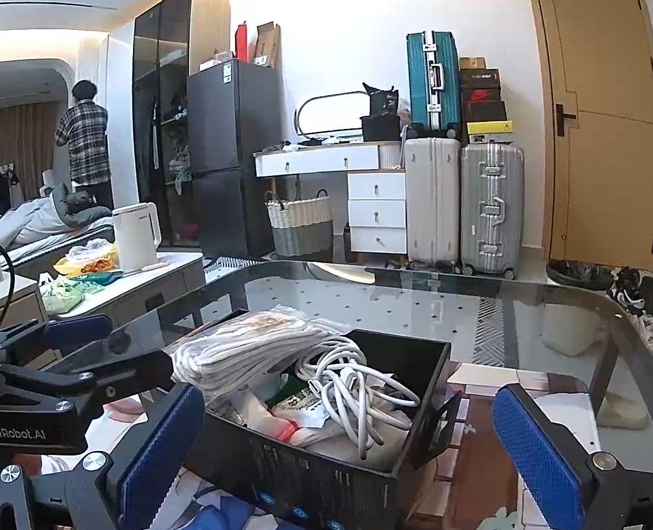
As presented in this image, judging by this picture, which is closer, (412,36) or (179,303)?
(179,303)

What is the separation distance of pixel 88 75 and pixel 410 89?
10.217 feet

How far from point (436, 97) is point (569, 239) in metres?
1.28

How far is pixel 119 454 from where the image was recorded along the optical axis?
2.53 inches

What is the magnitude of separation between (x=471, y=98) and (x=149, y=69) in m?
2.58

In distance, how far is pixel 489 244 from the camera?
5.674ft

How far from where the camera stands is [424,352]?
22.0cm

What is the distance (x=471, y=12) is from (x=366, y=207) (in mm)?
1557

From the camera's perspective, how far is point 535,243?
206.1cm

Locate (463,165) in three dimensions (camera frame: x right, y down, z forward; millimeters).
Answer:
(711, -532, 1706)

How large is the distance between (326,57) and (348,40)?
0.21 m

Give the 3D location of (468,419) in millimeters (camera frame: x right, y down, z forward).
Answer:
(108, 118, 235)

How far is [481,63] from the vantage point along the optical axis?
66.52 inches

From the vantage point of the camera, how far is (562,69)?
5.312ft

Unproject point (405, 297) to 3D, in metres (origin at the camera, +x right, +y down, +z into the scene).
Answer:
(0.127, 0.051, 0.555)

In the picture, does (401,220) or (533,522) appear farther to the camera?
(401,220)

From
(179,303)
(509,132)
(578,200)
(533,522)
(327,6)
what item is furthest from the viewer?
(327,6)

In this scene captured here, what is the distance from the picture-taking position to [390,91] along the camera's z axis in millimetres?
1793

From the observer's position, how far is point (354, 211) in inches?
80.92

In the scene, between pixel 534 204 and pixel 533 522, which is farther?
pixel 534 204

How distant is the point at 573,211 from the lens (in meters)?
1.88

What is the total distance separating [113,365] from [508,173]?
184.2cm

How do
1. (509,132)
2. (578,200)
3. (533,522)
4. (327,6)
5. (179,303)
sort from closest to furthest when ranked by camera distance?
(533,522) → (179,303) → (509,132) → (578,200) → (327,6)
